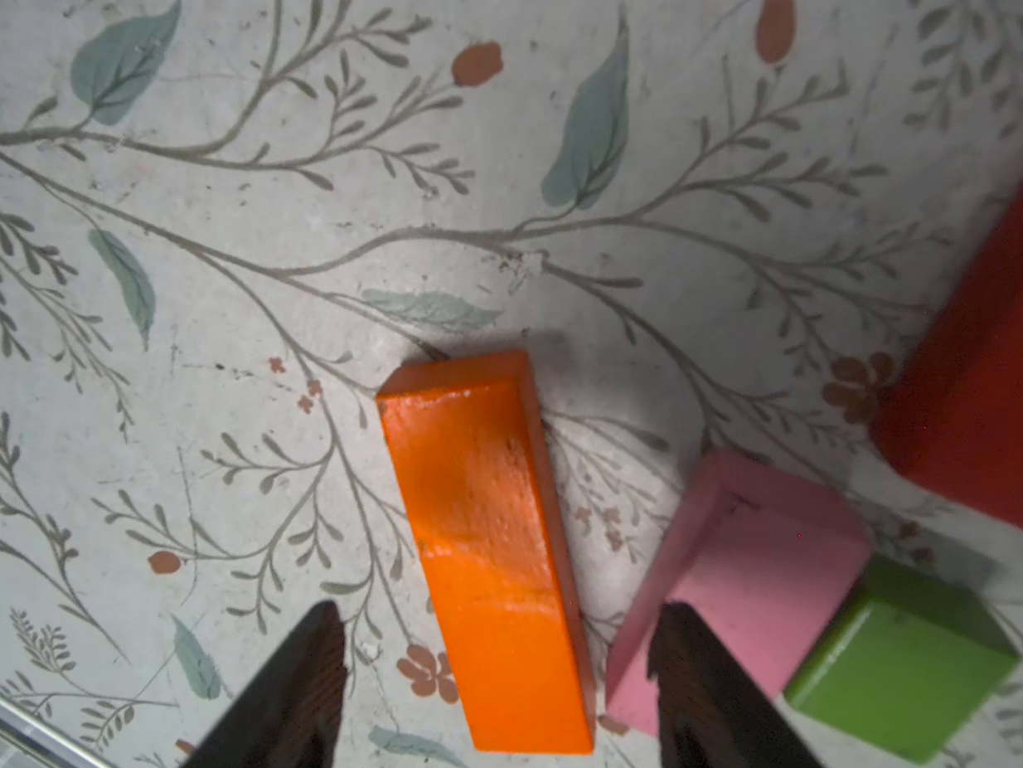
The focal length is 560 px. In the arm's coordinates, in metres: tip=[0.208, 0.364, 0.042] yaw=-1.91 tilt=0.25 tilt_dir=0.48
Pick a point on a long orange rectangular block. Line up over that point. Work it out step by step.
Long orange rectangular block: pixel (479, 508)
Going straight down, the gripper lands at: (528, 557)
Offset right in the image ≈ -0.010 m
Offset up in the image ≈ 0.009 m
Image right, in the arm's axes = (cos(yaw), sin(yaw)) = (cos(-1.91), sin(-1.91)) = (-0.333, -0.943)
Image up, in the arm's axes = (-sin(yaw), cos(yaw)) = (0.943, -0.333)
Move = offset right × image right + offset up × image up = -0.010 × (-0.333, -0.943) + 0.009 × (0.943, -0.333) = (0.012, 0.006) m
New position = tip + move = (0.208, 0.364) + (0.012, 0.006) = (0.220, 0.370) m
Length of the move = √(0.012² + 0.006²) = 0.013 m
Already lined up (within 0.02 m)? 0.013 < 0.02, so yes
